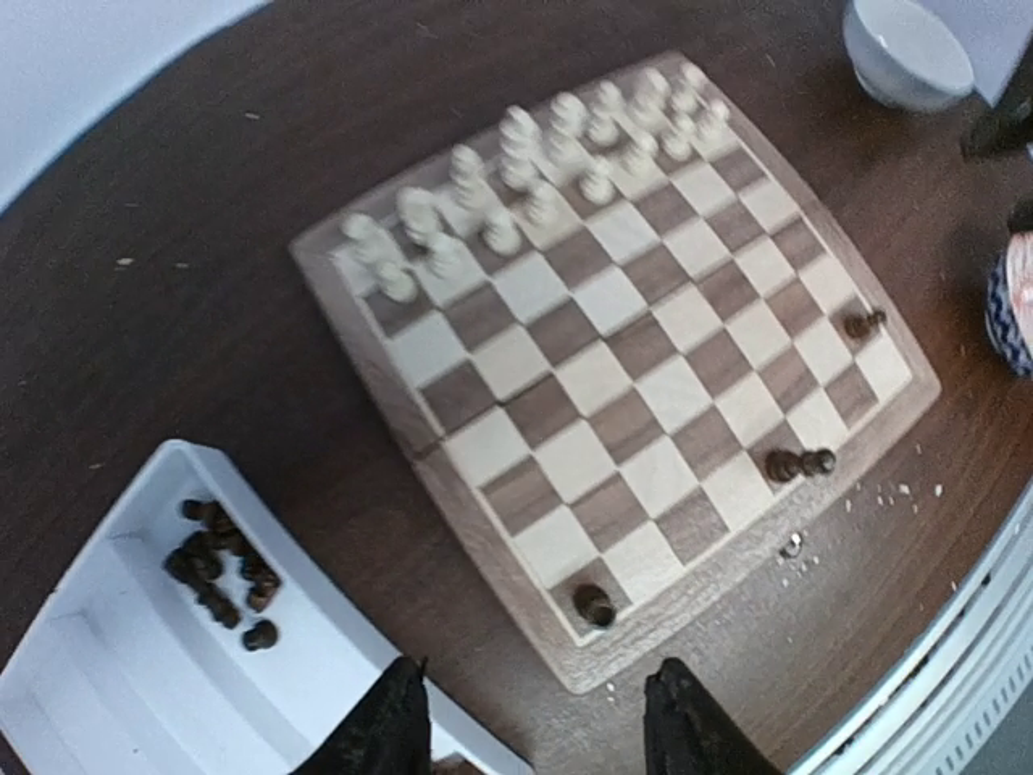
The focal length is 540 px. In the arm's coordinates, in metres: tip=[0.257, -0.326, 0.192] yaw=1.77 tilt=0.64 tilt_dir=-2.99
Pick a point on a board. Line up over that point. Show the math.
Board: pixel (586, 394)
Where the gripper would land: (524, 586)
Error right in the picture ≈ 0.030 m
Error up in the picture ≈ 0.093 m
Picture right, in the arm's axes = (cos(yaw), sin(yaw)) = (cos(1.77), sin(1.77)) = (-0.198, 0.980)
Picture up, in the arm's axes = (-sin(yaw), cos(yaw)) = (-0.980, -0.198)
Move = error right × picture right + error up × picture up = 0.030 × (-0.198, 0.980) + 0.093 × (-0.980, -0.198) = (-0.097, 0.011) m
New position = tip + move = (0.257, -0.326) + (-0.097, 0.011) = (0.160, -0.315) m
Length of the move = √((-0.097)² + 0.011²) = 0.098 m
Lined up before the move (within 0.02 m)? 0.098 ≥ 0.02, so no
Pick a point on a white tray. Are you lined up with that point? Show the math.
White tray: pixel (123, 678)
Where the gripper would land: (524, 586)
Error right in the picture ≈ -0.252 m
Error up in the picture ≈ -0.087 m
Picture right, in the arm's axes = (cos(yaw), sin(yaw)) = (cos(1.77), sin(1.77)) = (-0.198, 0.980)
Picture up, in the arm's axes = (-sin(yaw), cos(yaw)) = (-0.980, -0.198)
Move = error right × picture right + error up × picture up = -0.252 × (-0.198, 0.980) + (-0.087) × (-0.980, -0.198) = (0.135, -0.230) m
New position = tip + move = (0.257, -0.326) + (0.135, -0.230) = (0.392, -0.556) m
Length of the move = √(0.135² + (-0.230)²) = 0.267 m
Lined up (within 0.02 m)? 0.267 ≥ 0.02, so no
